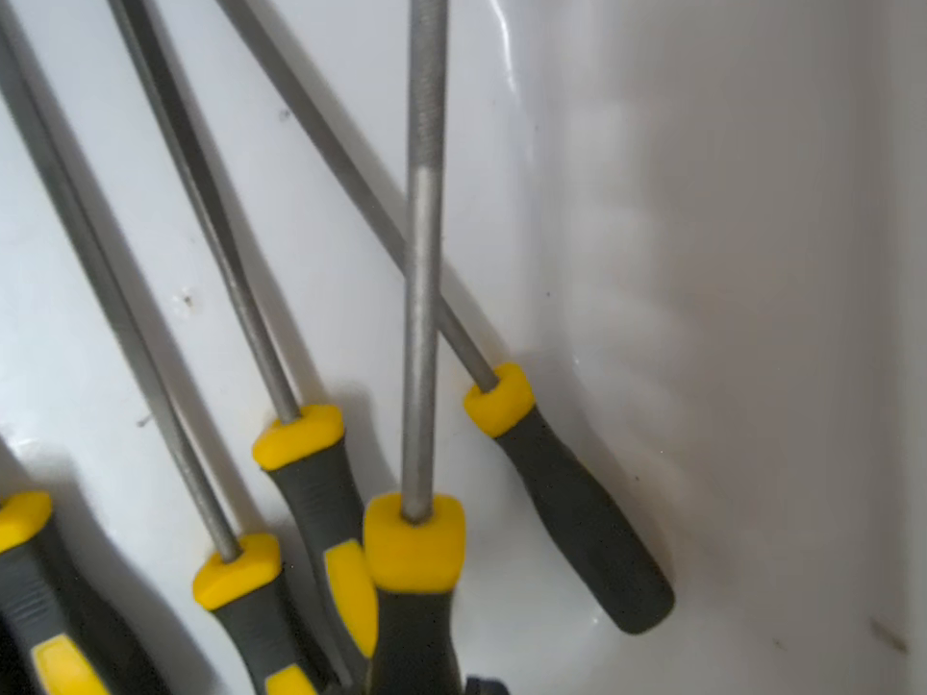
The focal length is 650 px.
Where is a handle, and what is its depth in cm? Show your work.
Location: (580, 514)
Endpoints: (491, 390), (656, 623)
Size in pixels = sqrt((656 - 491)**2 + (623 - 390)**2) = 286 px
Actual size ~ 5.8 cm
Distance = focal length * actual size / size in pixels = 650 * 5.8 / 286 = 13.2 cm
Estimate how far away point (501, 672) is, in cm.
15.0
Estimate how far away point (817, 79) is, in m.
0.072
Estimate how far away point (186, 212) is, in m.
0.107
